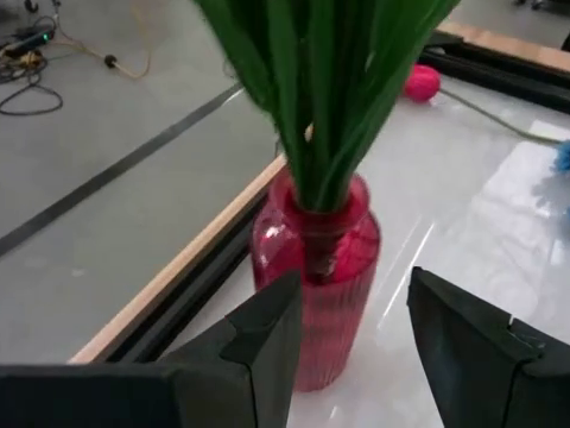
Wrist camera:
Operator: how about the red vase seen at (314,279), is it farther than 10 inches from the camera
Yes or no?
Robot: No
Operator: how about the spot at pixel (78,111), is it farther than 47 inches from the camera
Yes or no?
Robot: Yes
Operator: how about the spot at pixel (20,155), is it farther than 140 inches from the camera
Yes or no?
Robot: No
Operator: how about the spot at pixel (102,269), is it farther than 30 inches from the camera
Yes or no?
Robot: Yes
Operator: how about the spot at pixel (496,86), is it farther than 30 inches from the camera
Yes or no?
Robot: No
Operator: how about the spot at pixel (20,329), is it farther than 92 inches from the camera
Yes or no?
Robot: No
